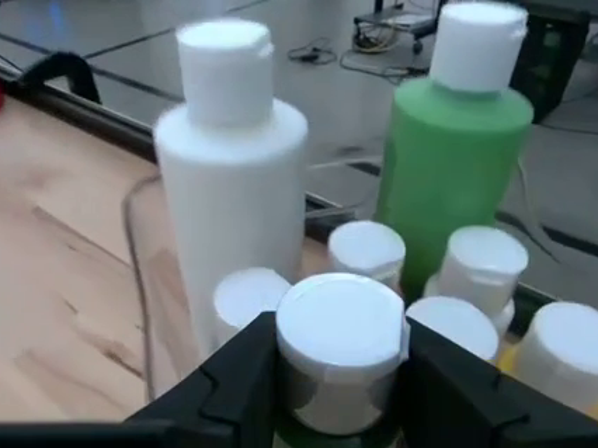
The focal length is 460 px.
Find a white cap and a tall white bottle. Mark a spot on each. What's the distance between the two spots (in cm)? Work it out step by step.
White cap: at (482, 28), depth ≈ 13.8 cm
Tall white bottle: at (229, 135), depth ≈ 13.3 cm
Difference across the image ≈ 8.4 cm
Depth difference = 13.8 − 13.3 = 0.5 cm
Straight-line distance = √(difference across the image² + depth difference²) = √(8.4² + 0.5²) = 8.4 cm
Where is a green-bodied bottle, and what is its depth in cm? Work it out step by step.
Location: (459, 121)
Edge pixels: (388, 140), (515, 163)
Apparent size = √((515 − 388)² + (163 − 140)²) = 129 px
Actual size ≈ 4.5 cm
Distance from the camera = focal length × actual size / apparent size = 460 × 4.5 / 129 = 16.0 cm
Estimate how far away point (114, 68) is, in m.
2.908
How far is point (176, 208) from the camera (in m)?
0.151
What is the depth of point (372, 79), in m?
2.843
